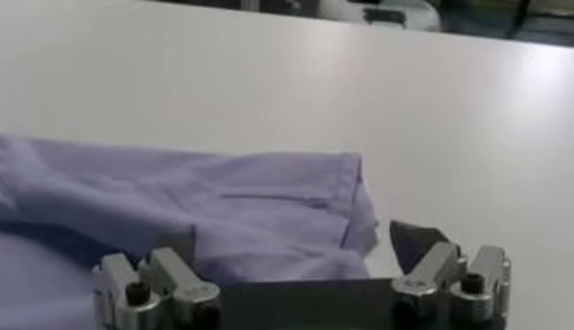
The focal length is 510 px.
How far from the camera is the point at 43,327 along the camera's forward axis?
0.23 meters

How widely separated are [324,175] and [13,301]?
0.19 metres

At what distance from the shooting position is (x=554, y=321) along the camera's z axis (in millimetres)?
260

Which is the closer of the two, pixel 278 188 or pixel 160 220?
pixel 160 220

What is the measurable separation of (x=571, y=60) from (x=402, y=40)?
184 mm

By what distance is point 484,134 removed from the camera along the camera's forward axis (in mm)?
405

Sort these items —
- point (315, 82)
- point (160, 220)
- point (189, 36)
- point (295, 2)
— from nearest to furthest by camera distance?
point (160, 220)
point (315, 82)
point (189, 36)
point (295, 2)

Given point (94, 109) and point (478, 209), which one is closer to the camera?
point (478, 209)

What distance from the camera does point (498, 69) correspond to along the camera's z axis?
0.51 m

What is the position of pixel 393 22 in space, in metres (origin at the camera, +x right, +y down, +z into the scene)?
(0.460, -0.614, 2.163)

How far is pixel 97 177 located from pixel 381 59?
12.13 inches

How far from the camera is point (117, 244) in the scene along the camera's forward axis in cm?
28.5

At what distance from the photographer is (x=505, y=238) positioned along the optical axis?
12.18 inches

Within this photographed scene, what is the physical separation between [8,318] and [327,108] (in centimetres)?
27.7

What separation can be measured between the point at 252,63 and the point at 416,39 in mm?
198

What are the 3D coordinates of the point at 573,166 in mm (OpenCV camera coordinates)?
(216, 1, 374)

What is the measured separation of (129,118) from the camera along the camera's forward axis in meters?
0.40

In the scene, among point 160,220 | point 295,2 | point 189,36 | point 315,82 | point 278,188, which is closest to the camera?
point 160,220

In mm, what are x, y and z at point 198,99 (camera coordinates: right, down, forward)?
(-73, -55, 428)

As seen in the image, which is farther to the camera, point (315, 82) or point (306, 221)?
point (315, 82)

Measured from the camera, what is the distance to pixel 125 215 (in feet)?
0.93

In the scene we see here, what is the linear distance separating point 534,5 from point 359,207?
3.45m

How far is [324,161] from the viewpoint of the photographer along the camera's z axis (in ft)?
1.13
